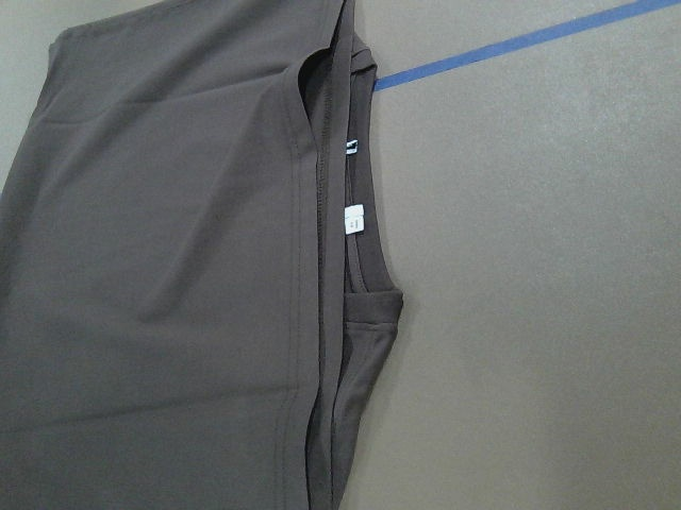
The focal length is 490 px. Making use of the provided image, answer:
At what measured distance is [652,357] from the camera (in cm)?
22.4

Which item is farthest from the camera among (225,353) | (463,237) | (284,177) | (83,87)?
(83,87)

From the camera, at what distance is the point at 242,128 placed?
0.375m

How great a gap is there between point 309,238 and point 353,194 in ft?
0.132

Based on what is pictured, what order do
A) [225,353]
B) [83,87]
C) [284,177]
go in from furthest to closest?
[83,87] → [284,177] → [225,353]

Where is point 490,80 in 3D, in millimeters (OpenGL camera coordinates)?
(93, 109, -310)

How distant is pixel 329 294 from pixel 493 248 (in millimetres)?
98

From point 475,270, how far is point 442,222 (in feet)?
0.117

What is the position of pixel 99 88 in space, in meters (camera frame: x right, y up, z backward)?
(-0.231, 0.157, -0.468)

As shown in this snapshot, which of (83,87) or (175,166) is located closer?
(175,166)

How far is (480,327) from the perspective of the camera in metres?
0.258

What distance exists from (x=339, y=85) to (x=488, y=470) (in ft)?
0.858

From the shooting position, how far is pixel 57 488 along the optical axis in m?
0.319

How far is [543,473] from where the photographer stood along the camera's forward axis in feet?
0.736

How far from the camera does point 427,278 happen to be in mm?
279

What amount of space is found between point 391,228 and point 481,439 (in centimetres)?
12.7

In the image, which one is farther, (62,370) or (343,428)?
(62,370)

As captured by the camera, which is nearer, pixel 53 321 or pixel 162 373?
pixel 162 373

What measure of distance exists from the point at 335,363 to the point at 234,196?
14.7 cm

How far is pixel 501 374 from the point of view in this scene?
0.246 meters

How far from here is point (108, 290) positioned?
36.7 cm

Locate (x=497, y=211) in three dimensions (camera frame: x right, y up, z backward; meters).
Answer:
(0.087, 0.023, -0.277)

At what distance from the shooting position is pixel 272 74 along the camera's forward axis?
0.389m
